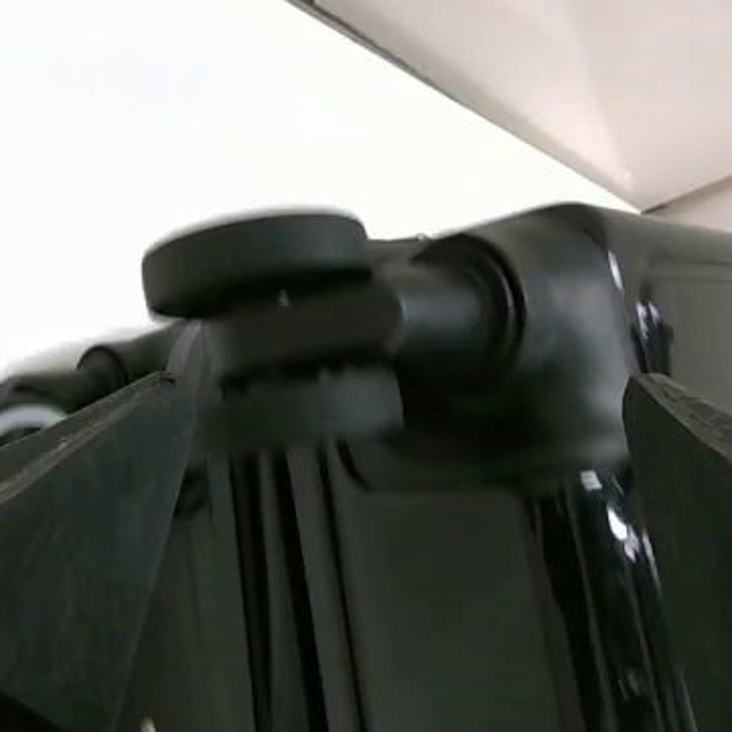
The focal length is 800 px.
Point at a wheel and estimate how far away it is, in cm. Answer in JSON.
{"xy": [258, 260], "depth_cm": 16.3}
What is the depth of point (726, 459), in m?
0.098
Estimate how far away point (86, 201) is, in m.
0.363
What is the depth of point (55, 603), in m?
0.097
